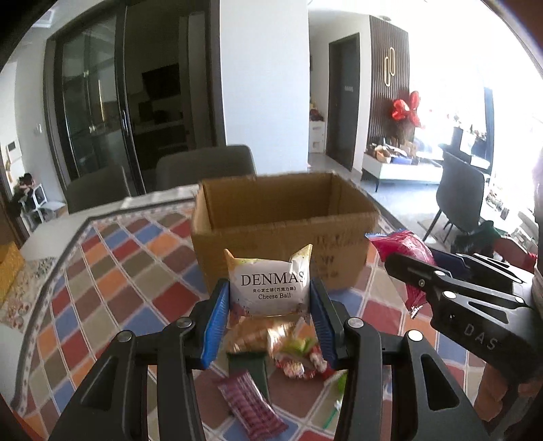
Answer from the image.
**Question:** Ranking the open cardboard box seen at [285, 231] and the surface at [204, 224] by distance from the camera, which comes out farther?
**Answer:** The surface at [204, 224] sits farther back.

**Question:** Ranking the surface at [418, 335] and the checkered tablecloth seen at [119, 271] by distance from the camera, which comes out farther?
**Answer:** The checkered tablecloth seen at [119, 271] sits farther back.

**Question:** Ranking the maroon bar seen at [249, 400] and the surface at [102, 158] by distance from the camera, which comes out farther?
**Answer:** The surface at [102, 158] sits farther back.

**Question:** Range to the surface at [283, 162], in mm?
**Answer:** The surface at [283, 162] sits about 1506 mm away.

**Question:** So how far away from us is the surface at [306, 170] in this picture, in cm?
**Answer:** Depth: 157.0 cm.

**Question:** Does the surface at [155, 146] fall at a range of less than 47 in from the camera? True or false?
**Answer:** false

